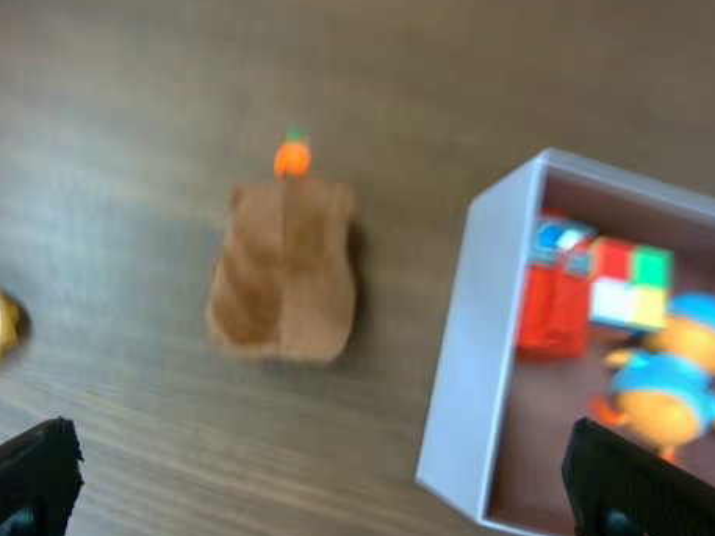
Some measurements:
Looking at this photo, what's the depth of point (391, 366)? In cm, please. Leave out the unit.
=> 33.4
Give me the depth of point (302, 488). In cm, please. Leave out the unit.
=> 31.0
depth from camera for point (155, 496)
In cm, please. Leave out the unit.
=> 29.3
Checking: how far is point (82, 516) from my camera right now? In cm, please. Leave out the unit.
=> 28.3
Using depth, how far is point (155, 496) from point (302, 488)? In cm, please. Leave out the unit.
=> 8.7
